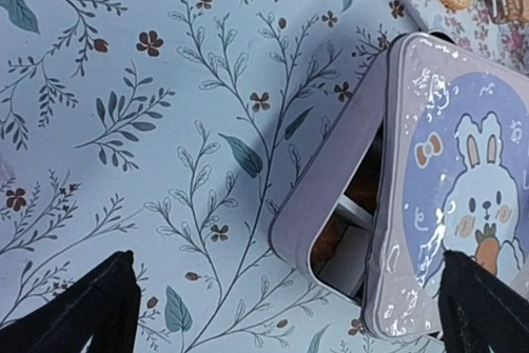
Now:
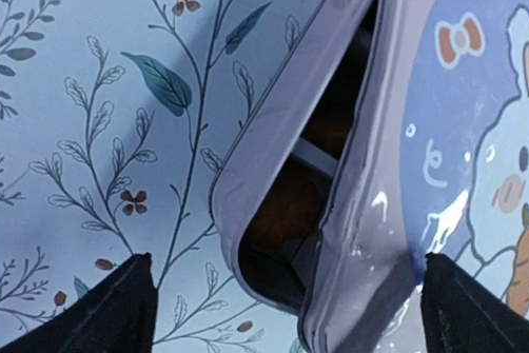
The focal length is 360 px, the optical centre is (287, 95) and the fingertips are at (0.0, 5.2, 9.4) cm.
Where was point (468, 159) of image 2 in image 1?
[438, 213]
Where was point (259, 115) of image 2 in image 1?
[304, 179]
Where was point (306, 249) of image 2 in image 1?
[329, 266]
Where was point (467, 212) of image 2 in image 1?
[441, 241]
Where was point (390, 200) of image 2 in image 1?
[400, 243]
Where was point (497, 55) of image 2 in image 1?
[451, 150]
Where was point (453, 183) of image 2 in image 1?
[432, 227]
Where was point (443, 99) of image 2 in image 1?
[422, 182]
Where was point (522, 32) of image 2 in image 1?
[465, 130]
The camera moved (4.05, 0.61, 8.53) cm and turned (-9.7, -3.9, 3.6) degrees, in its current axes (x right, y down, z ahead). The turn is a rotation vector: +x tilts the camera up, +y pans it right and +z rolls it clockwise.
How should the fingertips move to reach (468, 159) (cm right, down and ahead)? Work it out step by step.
Match in image 1: (438, 213)
Lens distortion: too large to triangulate
Depth ≈ 10.3 cm
Right of the camera ≈ 5.7 cm
Down from the camera ≈ 2.0 cm
From the fingertips = (right, down, depth) - fingertips = (5.7, 2.0, 10.3) - (0.0, 5.2, 9.4) = (5.7, -3.2, 0.9) cm
Between the fingers? no
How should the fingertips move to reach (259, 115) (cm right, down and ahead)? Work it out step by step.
Match in image 1: (304, 179)
Lens distortion: small
Corrected for the turn = (304, 179) rotated by (9.7, 3.9, -3.6) degrees = (331, 115)
Shift in x = 331 - 259 = 72 px
Pixels from centre = 331 - 287 = 44 px
Depth = (focal length × move right - pixels from centre × move ahead) / shift = (360 × 4.05 - 44 × 8.53) / 72 = (1458 - 375.32) / 72 = 1082.68 / 72 = 15.0 cm
Right of the camera = (x - centre x) × depth / focal length = (259 - 287) × 15.0 / 360 = -1.2 cm
Down from the camera = (y - centre y) × depth / focal length = (115 - 95) × 15.0 / 360 = 0.8 cm
From the fingertips = (right, down, depth) - fingertips = (-1.2, 0.8, 15.0) - (0.0, 5.2, 9.4) = (-1.2, -4.4, 5.6) cm
Between the fingers? no
